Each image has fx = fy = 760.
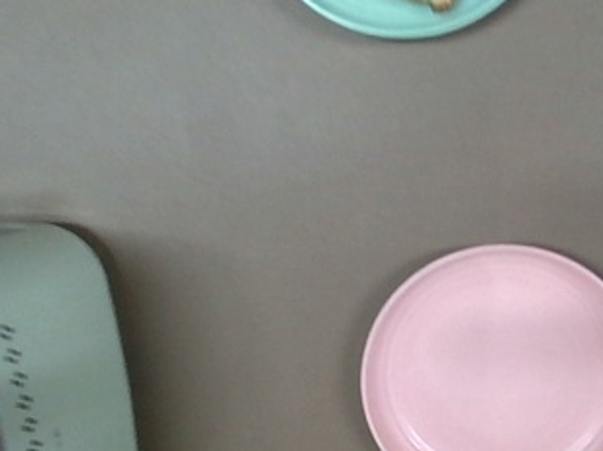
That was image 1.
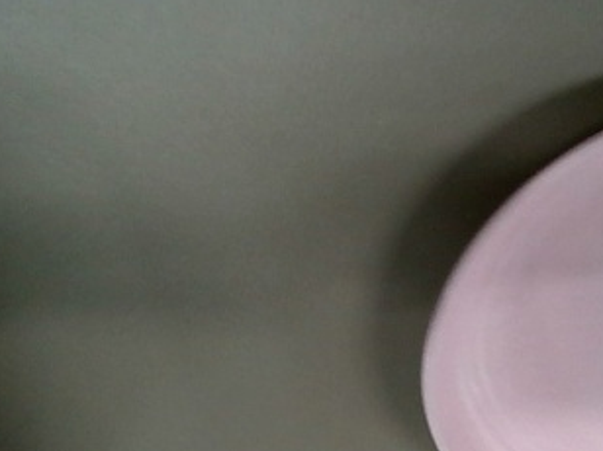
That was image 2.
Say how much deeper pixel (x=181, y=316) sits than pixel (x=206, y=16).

0.053 meters

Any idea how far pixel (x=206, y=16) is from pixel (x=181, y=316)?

0.105 meters

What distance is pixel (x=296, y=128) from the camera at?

0.233 meters

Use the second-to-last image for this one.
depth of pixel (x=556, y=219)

0.514 meters

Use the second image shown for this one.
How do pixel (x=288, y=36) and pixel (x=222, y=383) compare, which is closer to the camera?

Pixel (x=288, y=36)

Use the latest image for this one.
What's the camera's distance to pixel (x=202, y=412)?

0.295 meters

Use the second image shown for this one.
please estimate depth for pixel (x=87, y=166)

0.247 meters

